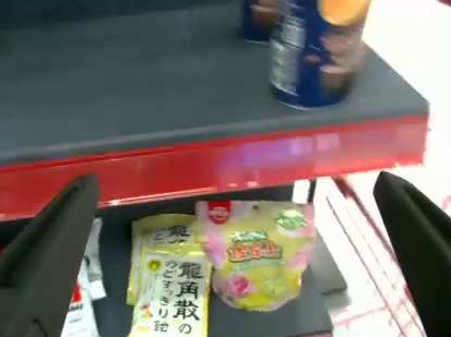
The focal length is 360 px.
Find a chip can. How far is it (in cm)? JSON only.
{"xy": [319, 48], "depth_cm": 24.6}
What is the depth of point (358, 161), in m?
0.283
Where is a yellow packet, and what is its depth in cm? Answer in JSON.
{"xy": [170, 310], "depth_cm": 58.3}
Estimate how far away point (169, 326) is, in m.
0.567
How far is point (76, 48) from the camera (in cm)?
40.5
